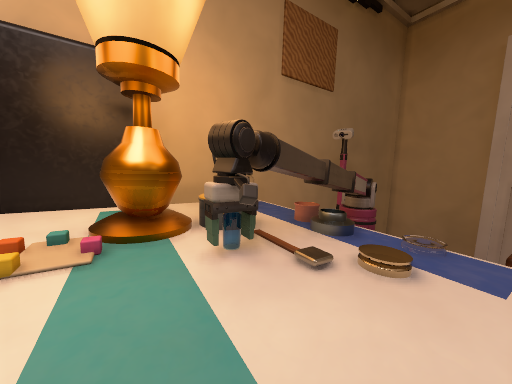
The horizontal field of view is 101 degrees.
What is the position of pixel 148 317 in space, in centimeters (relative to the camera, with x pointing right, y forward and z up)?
(-12.0, 23.5, -14.1)

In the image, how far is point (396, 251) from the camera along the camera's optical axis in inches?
15.27

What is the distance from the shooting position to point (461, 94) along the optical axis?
1998 millimetres

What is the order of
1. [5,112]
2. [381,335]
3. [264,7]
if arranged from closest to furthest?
1. [381,335]
2. [5,112]
3. [264,7]

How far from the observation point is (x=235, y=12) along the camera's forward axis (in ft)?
4.262

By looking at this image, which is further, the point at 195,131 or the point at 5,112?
the point at 195,131

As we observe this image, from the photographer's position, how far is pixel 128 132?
499 millimetres

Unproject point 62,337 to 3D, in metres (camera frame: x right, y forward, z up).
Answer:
(-0.189, 0.205, -0.142)

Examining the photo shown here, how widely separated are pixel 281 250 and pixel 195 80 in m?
1.167

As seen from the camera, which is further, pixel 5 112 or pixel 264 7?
pixel 264 7

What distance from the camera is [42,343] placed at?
0.197 meters

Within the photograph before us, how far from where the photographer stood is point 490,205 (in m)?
1.794

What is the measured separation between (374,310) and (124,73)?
0.630 meters

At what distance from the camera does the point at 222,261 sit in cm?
38.1

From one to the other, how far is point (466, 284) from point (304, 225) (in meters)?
0.367

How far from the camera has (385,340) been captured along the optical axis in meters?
0.214

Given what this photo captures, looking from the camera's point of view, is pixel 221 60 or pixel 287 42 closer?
pixel 221 60

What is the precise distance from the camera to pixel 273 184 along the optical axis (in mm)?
1605

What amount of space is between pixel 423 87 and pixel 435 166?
858 millimetres

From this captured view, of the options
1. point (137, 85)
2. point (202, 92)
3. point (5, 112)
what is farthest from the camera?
point (202, 92)

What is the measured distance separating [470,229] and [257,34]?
251.4cm

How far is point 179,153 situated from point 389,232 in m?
2.594

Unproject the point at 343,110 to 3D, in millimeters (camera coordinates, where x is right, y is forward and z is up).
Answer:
(807, 1937, 752)
